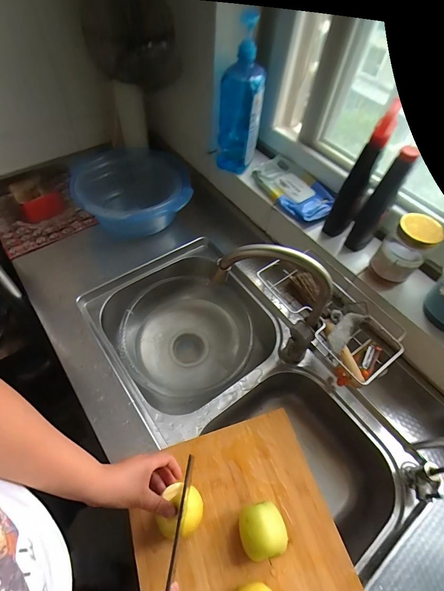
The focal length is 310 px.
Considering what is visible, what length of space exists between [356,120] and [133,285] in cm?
72.2

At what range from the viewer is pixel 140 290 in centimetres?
77.0

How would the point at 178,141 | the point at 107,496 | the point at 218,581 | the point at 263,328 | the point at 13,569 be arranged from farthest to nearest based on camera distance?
the point at 178,141, the point at 263,328, the point at 218,581, the point at 107,496, the point at 13,569

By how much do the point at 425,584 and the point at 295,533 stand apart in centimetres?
19.9

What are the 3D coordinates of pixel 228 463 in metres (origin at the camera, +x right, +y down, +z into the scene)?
(0.011, 0.276, 0.501)

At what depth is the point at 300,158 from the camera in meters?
0.765

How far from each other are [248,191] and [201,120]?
1.693 feet

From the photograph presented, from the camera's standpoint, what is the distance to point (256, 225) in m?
0.828

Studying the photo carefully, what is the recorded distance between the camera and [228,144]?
73.9 centimetres

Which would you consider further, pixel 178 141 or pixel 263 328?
pixel 178 141

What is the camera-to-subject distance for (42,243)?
0.761m

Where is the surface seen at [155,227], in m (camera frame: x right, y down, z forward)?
(-0.172, -0.178, 0.794)

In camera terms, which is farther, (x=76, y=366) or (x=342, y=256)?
(x=342, y=256)

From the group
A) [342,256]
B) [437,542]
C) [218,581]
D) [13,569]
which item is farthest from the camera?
[342,256]

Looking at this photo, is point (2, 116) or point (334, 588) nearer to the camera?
point (334, 588)

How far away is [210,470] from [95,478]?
19.5 cm

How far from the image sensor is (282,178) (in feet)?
2.453

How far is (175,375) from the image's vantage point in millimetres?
785

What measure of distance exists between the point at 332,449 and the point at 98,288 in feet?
2.063

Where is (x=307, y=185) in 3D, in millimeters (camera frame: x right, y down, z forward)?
(203, -264, 731)

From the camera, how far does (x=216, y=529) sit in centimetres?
46.2

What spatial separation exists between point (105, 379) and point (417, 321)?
60.3 centimetres

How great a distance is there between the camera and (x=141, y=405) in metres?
0.586
